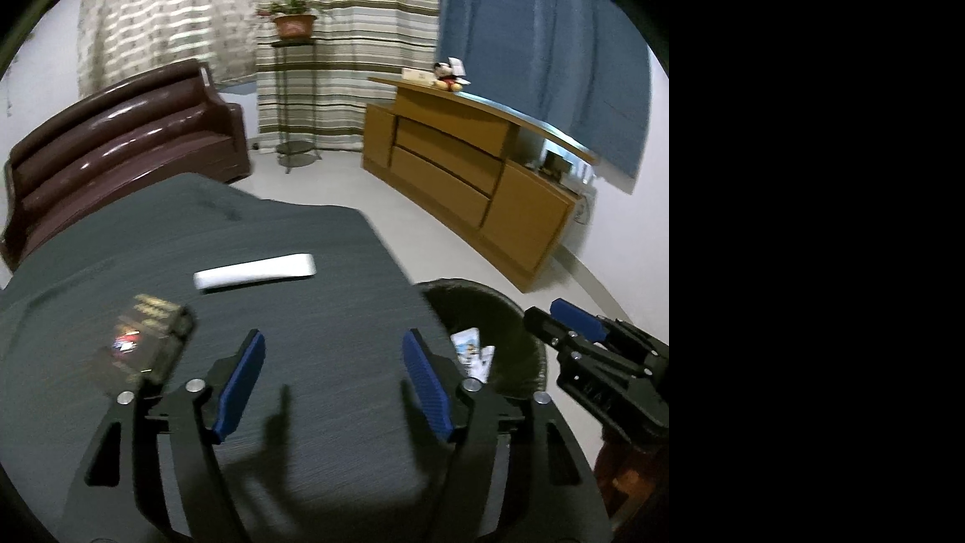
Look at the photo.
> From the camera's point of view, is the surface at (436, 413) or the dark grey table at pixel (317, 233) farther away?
The dark grey table at pixel (317, 233)
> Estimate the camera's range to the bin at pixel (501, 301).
0.315 m
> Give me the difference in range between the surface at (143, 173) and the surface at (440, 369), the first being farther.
0.994 m
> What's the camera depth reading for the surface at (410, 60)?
1.327 m
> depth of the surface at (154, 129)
1.265 m
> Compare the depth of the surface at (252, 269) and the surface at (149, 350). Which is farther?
The surface at (252, 269)
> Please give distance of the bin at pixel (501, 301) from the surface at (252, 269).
0.331 m
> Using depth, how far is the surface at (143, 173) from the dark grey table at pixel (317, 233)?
1.445 m
